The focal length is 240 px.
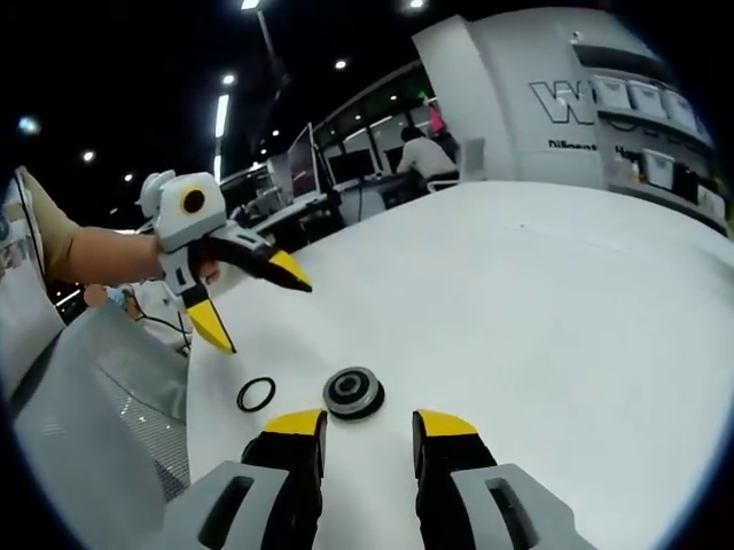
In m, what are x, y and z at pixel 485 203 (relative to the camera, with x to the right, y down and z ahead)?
(0.314, -0.239, 0.573)

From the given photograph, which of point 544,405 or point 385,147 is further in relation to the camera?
point 385,147

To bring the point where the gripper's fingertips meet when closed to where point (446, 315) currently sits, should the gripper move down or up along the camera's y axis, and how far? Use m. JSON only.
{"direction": "up", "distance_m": 0.037}

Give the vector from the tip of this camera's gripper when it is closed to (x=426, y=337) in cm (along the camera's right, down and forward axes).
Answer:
(4.7, -1.9, 9.0)

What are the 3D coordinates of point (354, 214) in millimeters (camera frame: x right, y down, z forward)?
(-131, -668, 2044)

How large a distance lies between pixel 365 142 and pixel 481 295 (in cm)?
432.4

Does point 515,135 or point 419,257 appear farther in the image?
point 515,135

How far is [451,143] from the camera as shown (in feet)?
6.434

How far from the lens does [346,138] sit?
12.448 ft

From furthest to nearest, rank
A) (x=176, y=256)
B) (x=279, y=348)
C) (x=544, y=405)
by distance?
1. (x=279, y=348)
2. (x=176, y=256)
3. (x=544, y=405)

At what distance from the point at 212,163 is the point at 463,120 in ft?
13.500

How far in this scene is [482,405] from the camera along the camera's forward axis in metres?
0.139

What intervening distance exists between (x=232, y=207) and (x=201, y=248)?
11.987ft

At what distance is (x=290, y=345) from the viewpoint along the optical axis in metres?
0.263

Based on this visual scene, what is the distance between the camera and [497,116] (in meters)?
1.489

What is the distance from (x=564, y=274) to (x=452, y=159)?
2239 millimetres

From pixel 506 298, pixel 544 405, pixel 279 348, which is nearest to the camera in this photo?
pixel 544 405

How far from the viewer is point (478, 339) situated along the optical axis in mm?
192

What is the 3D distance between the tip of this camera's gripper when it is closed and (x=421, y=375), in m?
0.066

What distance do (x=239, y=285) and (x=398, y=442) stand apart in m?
0.534

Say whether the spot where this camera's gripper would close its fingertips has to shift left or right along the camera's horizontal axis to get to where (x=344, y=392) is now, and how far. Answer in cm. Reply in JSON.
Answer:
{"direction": "left", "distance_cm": 2.2}

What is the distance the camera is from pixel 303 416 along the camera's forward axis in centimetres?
9.5

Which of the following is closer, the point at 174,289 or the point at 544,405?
the point at 544,405

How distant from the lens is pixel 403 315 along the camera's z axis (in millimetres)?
254

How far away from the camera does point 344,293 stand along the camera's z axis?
33.6 cm

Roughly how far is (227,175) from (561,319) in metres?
5.359

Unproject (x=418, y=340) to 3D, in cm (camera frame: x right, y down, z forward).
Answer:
(4.4, 4.6, 21.5)
